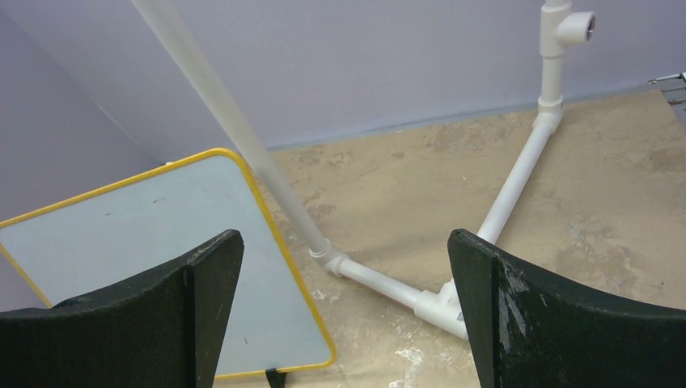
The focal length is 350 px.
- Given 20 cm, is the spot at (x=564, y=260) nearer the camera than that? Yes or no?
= No
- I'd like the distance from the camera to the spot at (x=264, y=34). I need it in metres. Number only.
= 0.629
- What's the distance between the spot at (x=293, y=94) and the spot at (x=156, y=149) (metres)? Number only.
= 0.478
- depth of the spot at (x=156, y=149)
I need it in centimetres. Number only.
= 95.0
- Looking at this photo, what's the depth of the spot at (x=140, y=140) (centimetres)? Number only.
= 93.5
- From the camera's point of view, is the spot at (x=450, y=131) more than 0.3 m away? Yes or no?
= Yes
